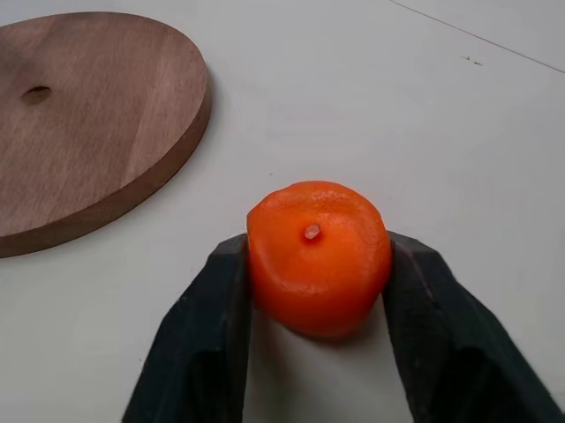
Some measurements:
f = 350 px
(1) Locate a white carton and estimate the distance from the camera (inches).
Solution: There isn't a white carton in this view.
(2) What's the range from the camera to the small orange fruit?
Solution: ~3.3 inches
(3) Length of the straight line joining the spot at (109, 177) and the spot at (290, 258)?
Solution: ~2.9 inches
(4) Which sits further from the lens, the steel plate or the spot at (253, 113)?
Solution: I'd need a view that shows the steel plate, and this one doesn't.
